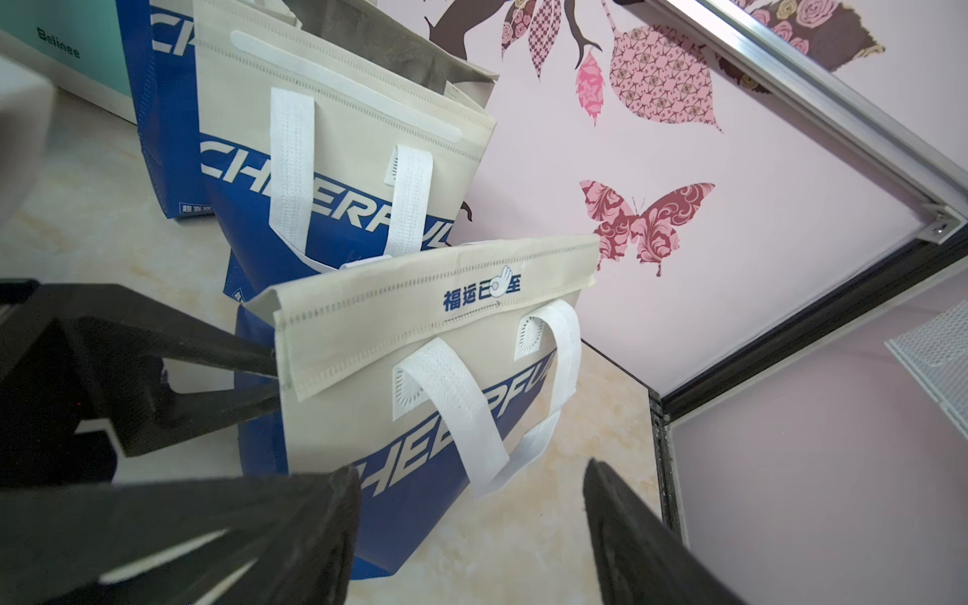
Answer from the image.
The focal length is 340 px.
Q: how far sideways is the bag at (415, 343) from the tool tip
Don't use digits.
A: Left three centimetres.
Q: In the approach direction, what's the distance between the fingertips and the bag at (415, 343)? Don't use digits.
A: Six centimetres.
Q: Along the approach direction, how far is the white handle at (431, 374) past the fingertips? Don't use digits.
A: Six centimetres.
